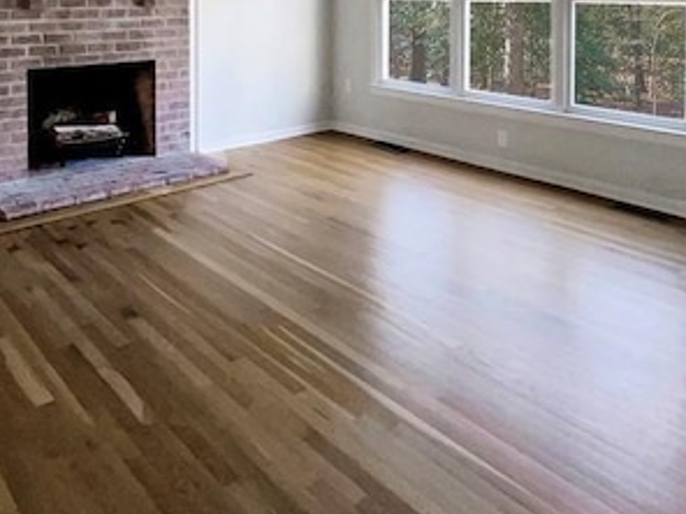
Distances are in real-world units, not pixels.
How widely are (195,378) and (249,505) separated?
74cm

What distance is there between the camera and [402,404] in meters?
2.64

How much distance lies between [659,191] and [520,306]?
6.42ft

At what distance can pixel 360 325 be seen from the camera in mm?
3217

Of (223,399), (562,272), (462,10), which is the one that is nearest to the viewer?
(223,399)

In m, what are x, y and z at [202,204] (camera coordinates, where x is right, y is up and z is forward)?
(-0.91, 0.35, 4.84)

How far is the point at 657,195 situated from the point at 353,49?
10.2 feet

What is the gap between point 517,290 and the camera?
359 cm

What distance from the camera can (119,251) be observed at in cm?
402

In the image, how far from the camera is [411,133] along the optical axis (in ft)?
21.0

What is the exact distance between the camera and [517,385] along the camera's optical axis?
9.09ft

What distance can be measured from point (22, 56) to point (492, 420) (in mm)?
3998

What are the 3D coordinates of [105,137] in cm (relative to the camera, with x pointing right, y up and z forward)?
(-182, 92, 561)

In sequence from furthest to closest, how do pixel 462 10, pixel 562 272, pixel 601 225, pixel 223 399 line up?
pixel 462 10, pixel 601 225, pixel 562 272, pixel 223 399

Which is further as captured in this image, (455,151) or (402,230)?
(455,151)

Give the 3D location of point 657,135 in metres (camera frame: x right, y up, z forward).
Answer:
(1.95, 0.77, 4.70)

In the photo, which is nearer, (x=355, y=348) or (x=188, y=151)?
(x=355, y=348)

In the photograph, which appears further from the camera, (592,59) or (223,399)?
(592,59)

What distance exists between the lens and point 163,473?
2.26m

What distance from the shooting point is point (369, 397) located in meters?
2.68

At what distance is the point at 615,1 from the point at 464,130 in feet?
5.14

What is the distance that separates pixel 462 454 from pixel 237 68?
466 centimetres

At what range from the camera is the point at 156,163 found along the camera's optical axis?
5.56m
